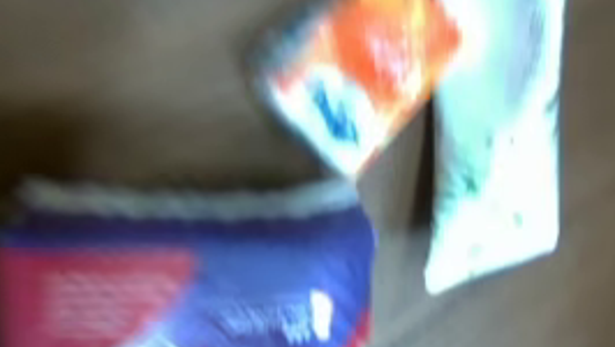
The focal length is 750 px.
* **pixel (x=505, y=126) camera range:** 11 inches
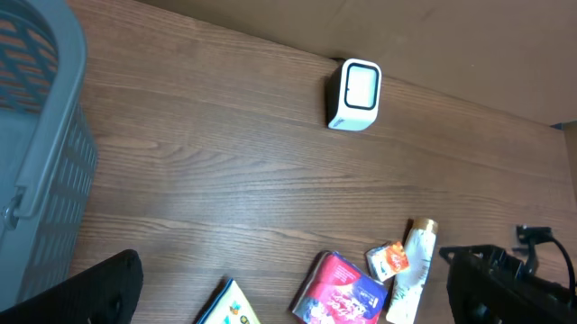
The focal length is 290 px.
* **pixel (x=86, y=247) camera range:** 16 inches
